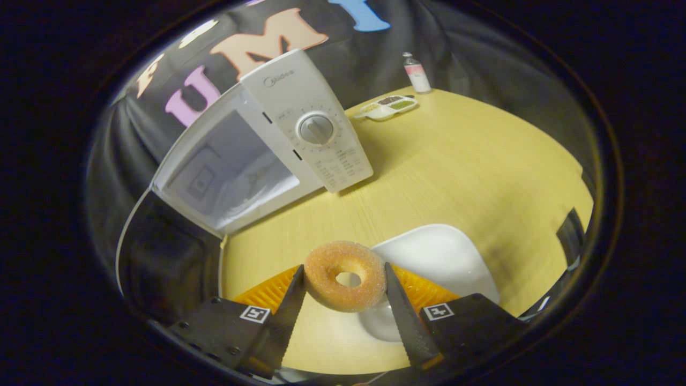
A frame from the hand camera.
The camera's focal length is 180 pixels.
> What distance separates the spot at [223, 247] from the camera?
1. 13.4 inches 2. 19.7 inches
1
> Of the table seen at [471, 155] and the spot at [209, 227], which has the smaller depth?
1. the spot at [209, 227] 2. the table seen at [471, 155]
2
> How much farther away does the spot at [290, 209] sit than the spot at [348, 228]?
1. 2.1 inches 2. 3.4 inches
2
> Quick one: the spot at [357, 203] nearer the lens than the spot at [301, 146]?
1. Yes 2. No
2
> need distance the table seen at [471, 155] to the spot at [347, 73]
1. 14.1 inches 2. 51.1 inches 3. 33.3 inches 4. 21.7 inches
4
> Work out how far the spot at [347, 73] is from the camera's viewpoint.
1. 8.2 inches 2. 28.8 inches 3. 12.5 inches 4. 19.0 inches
4
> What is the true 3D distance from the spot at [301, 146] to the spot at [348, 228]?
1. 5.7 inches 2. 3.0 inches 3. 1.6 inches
1
